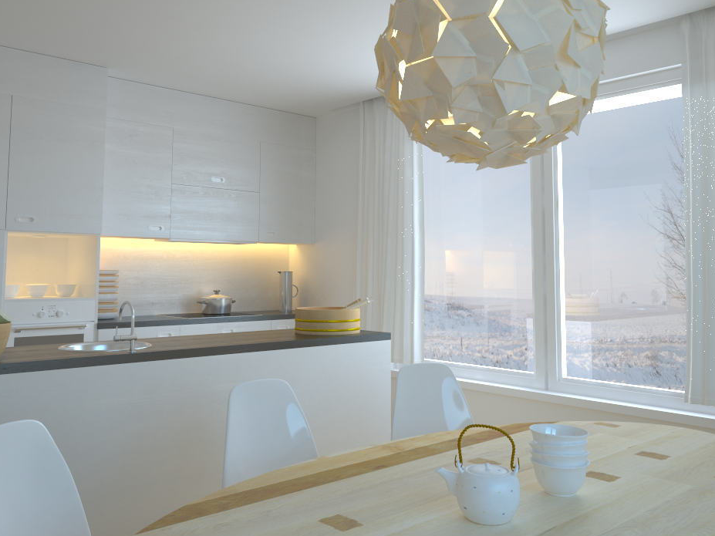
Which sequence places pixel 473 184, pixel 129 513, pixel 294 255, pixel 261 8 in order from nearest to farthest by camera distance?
pixel 129 513
pixel 261 8
pixel 473 184
pixel 294 255

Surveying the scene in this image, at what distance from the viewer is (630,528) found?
156 cm

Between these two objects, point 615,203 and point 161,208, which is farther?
point 161,208

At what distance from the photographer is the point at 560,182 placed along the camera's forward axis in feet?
14.4

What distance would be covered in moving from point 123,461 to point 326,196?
3.49 metres

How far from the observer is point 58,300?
4488 millimetres

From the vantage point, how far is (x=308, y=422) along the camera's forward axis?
356cm

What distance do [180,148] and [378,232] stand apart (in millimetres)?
1678

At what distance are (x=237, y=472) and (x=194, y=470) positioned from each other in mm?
838

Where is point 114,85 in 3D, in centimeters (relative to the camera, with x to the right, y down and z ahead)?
(-177, -133, 489)

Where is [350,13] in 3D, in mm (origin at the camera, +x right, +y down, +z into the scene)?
(-38, -1387, 3629)

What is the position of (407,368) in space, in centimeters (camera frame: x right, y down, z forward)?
(22, 43, 299)

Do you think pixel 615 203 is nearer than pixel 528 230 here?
Yes

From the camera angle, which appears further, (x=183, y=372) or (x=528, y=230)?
(x=528, y=230)

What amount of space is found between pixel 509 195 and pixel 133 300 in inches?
118

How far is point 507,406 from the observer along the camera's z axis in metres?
4.60

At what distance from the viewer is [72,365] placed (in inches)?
109

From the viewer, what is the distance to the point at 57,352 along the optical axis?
9.65 ft

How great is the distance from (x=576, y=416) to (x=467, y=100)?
3.07 m

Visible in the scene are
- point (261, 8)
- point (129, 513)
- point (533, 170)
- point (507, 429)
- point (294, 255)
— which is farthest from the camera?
point (294, 255)

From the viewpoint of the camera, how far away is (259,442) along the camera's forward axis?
2.49 metres

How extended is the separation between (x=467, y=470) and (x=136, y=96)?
4.24 meters

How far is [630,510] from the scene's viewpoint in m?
1.68
